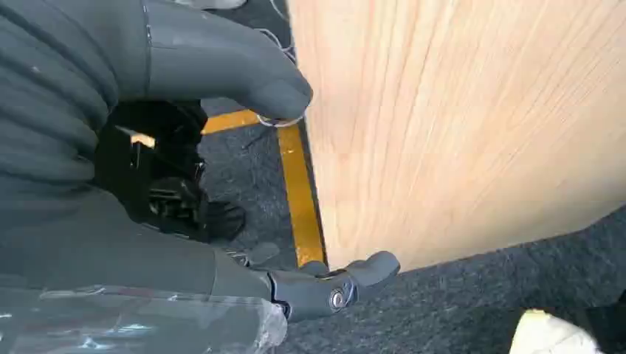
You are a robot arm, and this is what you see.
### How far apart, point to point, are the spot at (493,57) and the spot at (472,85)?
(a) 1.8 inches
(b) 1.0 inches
(b)

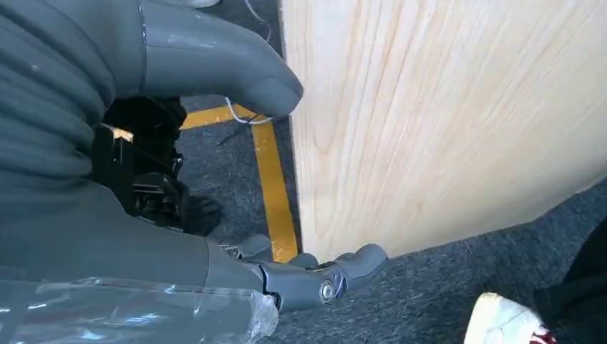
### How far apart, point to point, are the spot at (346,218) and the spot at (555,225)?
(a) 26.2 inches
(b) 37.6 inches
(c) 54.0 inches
(a)

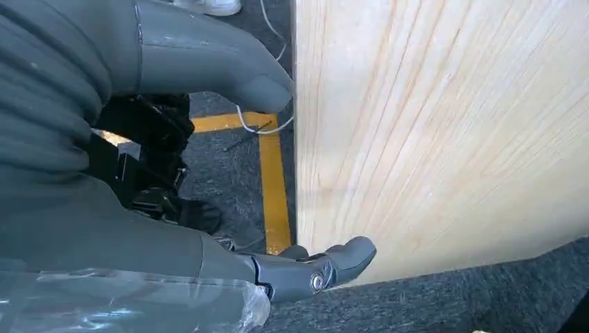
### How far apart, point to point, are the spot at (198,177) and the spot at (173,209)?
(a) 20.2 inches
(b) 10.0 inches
(a)

